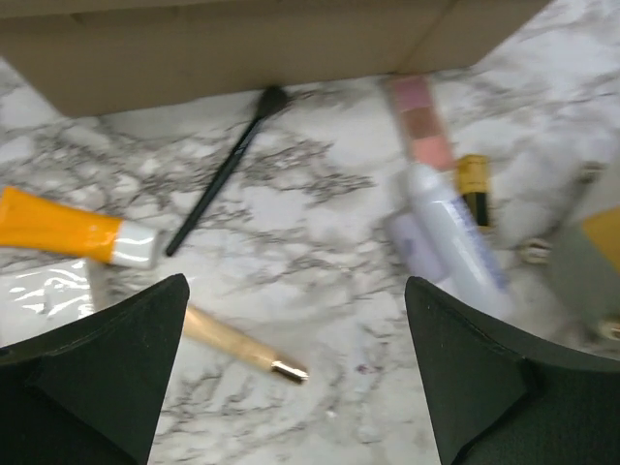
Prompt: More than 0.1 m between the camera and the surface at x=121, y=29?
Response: Yep.

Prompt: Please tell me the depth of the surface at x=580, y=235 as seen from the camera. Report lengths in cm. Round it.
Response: I'd say 30 cm.

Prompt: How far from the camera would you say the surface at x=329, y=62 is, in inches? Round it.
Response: 13 in or so.

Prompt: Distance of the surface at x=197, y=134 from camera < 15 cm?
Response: Nope.

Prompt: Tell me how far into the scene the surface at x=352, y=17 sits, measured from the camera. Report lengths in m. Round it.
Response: Around 0.27 m.

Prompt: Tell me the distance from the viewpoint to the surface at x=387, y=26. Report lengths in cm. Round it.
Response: Depth: 29 cm.

